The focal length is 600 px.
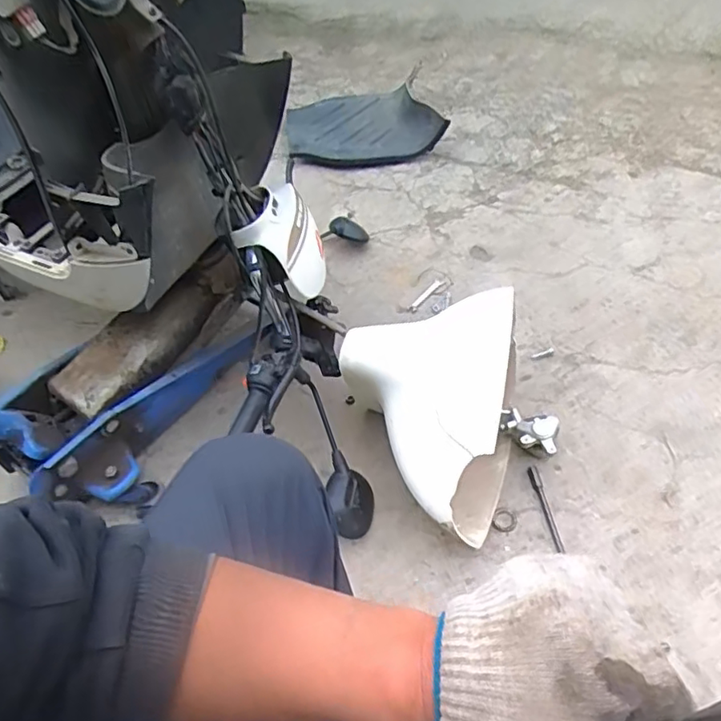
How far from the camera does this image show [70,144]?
1.058 metres

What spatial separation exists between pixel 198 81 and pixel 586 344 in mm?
859

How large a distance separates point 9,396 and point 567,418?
1.018m

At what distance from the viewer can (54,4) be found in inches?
37.36

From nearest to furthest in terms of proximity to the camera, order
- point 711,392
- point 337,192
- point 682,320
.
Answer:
point 711,392
point 682,320
point 337,192

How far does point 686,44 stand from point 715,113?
16.30 inches

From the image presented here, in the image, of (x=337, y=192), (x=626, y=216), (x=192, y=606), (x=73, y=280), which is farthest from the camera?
(x=337, y=192)

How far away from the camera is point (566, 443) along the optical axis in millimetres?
1039

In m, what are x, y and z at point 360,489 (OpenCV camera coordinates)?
(-0.001, 0.212, 0.982)

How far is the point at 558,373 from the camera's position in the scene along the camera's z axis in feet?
3.778

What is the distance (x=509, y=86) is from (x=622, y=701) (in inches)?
79.66

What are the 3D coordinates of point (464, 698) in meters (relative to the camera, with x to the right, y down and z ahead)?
(0.050, 0.165, 0.291)

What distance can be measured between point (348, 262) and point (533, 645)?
1.196 m

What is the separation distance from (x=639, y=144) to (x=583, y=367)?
862mm

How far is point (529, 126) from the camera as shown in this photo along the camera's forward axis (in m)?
1.756

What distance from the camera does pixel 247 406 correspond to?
3.094 feet

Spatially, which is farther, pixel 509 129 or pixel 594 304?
pixel 509 129

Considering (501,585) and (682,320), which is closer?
(501,585)

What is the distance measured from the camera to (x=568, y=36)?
204.5cm

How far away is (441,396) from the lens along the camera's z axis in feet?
3.010

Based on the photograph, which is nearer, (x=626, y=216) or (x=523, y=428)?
(x=523, y=428)

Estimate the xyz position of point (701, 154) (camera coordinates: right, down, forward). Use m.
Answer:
(0.916, -0.554, 1.607)

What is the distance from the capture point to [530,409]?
1112 millimetres
